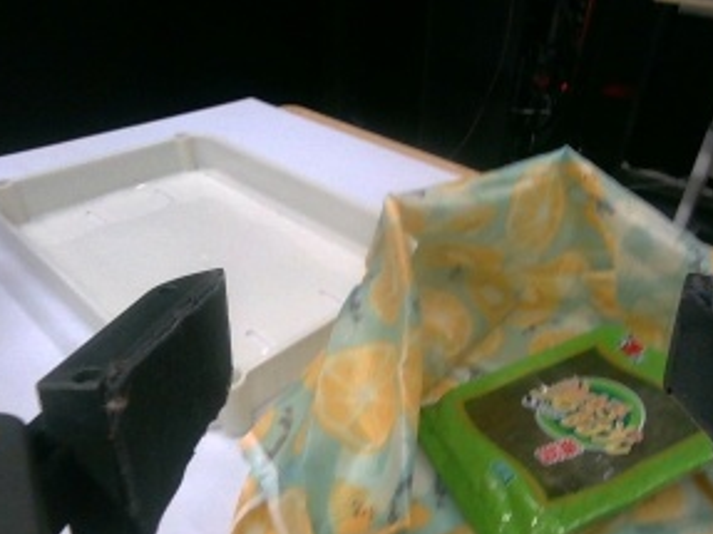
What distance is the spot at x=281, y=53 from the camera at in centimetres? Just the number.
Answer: 150.4
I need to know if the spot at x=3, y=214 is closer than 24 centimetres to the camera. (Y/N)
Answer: N.
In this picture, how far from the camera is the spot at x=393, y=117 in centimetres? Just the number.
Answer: 185.1
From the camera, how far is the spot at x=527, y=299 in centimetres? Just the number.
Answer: 34.4
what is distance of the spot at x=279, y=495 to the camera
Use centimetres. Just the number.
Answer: 20.9
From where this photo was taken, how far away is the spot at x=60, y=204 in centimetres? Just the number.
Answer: 49.0
